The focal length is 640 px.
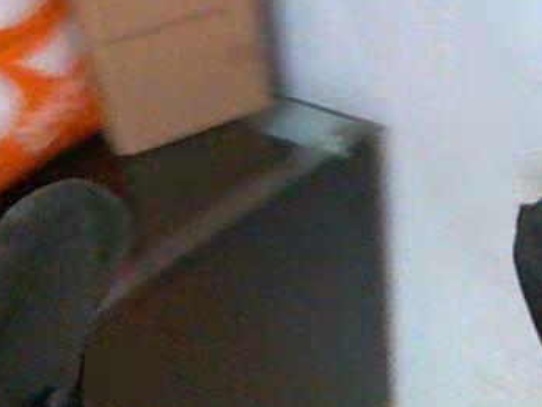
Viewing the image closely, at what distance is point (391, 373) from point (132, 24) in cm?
52.5

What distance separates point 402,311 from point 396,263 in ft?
0.270

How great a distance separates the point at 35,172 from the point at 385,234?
1.121 ft

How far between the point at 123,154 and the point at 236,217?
0.493 ft

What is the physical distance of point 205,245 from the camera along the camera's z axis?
1.572 ft

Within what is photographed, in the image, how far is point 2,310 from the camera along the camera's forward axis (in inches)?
2.66

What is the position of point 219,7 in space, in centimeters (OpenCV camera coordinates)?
(-4.5, -17.0, 54.6)

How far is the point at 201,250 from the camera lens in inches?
18.72

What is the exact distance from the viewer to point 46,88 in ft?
1.736

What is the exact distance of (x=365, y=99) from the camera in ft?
2.070

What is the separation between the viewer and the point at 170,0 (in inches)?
20.68

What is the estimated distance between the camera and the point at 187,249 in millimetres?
478

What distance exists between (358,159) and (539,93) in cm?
15.9

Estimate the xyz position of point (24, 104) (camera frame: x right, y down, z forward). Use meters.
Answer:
(-0.203, -0.081, 0.520)

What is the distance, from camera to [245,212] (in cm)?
50.3

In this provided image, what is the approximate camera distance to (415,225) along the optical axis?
685mm

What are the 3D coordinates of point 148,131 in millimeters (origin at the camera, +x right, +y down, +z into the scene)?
(-112, -66, 582)
